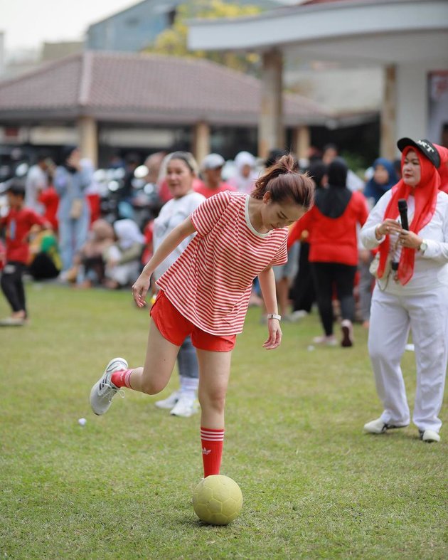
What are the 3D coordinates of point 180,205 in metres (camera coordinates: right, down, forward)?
(-0.35, -0.59, 6.65)

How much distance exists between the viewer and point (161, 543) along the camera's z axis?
160 inches

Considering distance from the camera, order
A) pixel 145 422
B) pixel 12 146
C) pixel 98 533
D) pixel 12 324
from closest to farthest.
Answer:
pixel 98 533 → pixel 145 422 → pixel 12 324 → pixel 12 146

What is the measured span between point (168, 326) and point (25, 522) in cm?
125

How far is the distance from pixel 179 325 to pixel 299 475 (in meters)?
1.38

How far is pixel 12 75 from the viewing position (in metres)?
55.9

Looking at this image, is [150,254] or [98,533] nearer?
[98,533]

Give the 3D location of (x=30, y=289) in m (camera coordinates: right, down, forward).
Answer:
(-3.57, 0.17, 15.52)

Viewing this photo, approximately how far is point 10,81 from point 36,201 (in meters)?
19.9

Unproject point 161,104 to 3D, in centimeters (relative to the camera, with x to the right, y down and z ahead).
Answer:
(-245, -692, 3309)

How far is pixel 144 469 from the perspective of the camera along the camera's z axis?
17.5 ft

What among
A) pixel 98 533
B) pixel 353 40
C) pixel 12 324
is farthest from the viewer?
pixel 353 40

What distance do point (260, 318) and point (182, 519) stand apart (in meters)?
7.49

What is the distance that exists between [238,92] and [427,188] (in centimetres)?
3171

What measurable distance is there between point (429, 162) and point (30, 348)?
5597mm

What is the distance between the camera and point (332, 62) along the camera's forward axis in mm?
19609

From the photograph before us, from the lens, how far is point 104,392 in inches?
198

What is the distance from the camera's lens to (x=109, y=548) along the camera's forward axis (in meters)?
4.01

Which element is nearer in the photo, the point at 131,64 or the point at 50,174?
the point at 50,174

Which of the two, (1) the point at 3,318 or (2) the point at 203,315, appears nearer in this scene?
(2) the point at 203,315

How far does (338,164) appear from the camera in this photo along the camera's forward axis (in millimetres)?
9656

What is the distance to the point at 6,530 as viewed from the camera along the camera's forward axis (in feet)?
13.8

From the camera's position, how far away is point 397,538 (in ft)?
13.6
